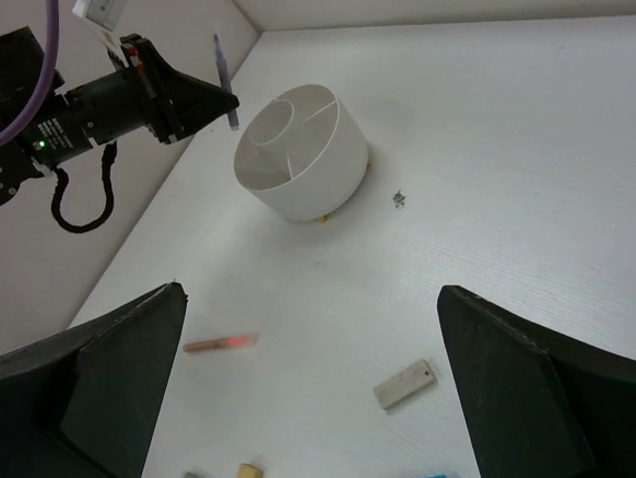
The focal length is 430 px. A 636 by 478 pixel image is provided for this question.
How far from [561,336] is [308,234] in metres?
0.44

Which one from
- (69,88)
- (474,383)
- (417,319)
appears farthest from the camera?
(69,88)

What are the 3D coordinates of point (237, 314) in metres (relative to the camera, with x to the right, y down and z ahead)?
(-0.100, 0.094, 0.537)

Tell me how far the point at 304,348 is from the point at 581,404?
15.92 inches

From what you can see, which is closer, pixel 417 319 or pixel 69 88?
pixel 417 319

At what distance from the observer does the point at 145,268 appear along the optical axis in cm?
69.5

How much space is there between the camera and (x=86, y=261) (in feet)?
2.47

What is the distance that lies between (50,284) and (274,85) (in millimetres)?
512

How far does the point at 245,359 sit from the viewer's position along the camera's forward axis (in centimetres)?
49.8

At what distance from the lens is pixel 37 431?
71 mm

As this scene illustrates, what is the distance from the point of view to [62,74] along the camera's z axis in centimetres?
63.8

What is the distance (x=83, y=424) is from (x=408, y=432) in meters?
0.33

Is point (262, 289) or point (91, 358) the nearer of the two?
point (91, 358)

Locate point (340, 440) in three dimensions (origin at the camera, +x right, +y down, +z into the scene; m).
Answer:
(0.020, 0.184, 0.395)

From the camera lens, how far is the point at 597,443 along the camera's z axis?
0.220ft

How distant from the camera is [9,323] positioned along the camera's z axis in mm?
692

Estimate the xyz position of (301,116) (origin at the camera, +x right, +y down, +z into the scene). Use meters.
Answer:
(-0.019, -0.135, 0.471)

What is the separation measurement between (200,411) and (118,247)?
0.41 m

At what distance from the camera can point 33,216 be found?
2.203 feet

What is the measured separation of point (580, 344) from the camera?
9.2cm

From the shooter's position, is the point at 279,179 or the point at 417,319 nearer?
the point at 417,319

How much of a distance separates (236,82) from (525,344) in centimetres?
81.5

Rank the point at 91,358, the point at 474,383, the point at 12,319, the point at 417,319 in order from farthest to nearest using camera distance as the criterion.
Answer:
the point at 12,319 → the point at 417,319 → the point at 474,383 → the point at 91,358
